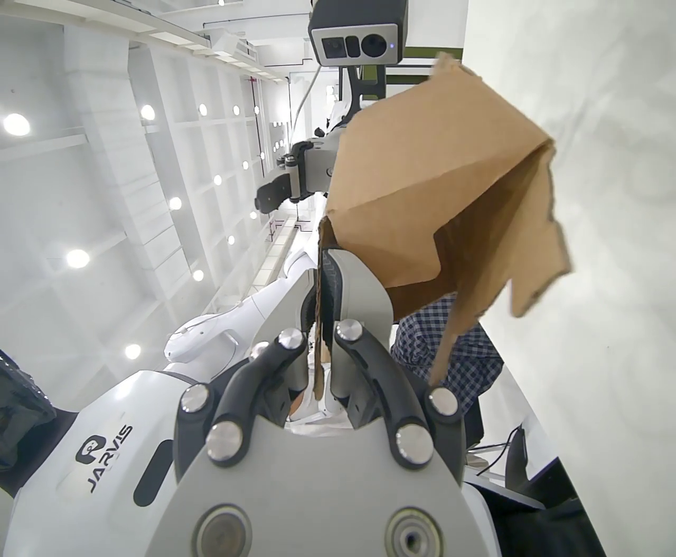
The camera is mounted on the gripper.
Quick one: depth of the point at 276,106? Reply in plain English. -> The point at 276,106 has a depth from the camera of 6.222 m.
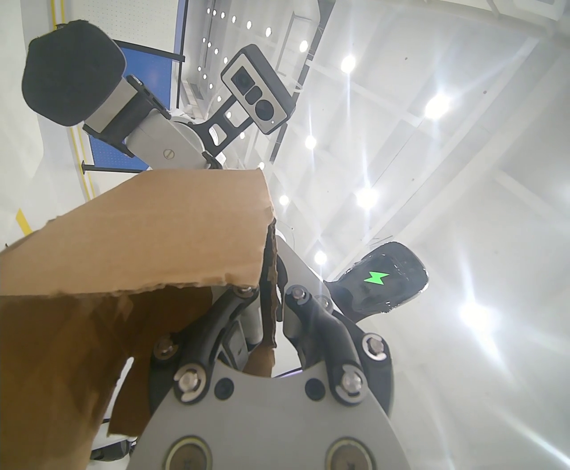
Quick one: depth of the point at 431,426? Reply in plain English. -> The point at 431,426 has a depth from the camera of 3.102 m.
